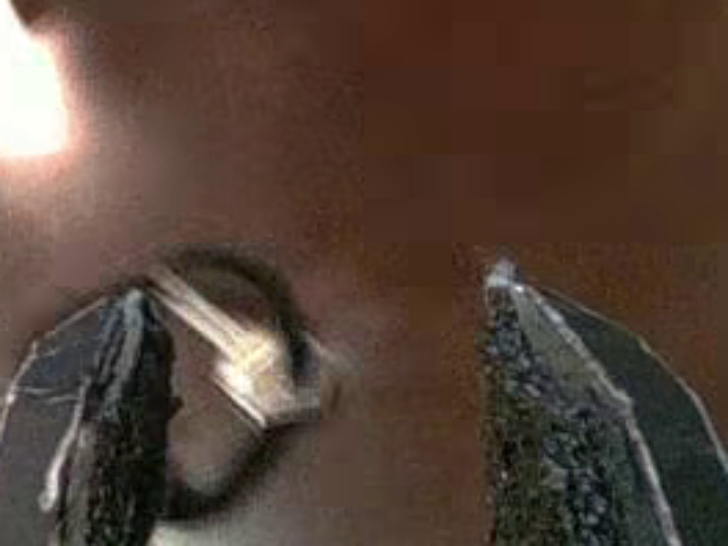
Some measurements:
How far from the camera would you say pixel x=255, y=268 is, in meters? Just the number.
Answer: 0.260
camera to pixel x=100, y=379 distance pls
In meters, please. Just the number.
Answer: 0.091
Roughly how far is the keys seen at x=230, y=357 from pixel x=296, y=31 in the actual scene, in meters? Just the number.
Answer: 0.110
Depth estimate for pixel x=23, y=511, please. In meters, please. Just the number.
Answer: 0.077
